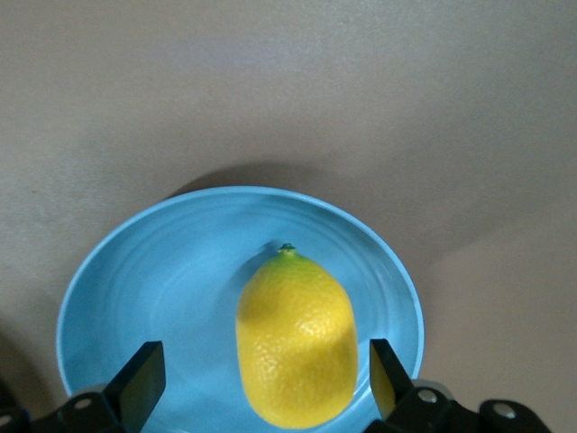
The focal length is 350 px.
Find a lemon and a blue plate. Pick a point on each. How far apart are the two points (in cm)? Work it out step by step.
Lemon: pixel (297, 338), depth ~ 15.6 cm
Blue plate: pixel (135, 290), depth ~ 20.3 cm
Offset across the image ~ 9.4 cm
Depth offset = 20.3 - 15.6 = 4.7 cm
Total distance = sqrt(offset across the image**2 + depth offset**2) = sqrt(9.4**2 + 4.7**2) = 10.5 cm
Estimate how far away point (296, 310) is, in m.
0.162
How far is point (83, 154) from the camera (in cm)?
18.8
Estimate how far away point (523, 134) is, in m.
0.196
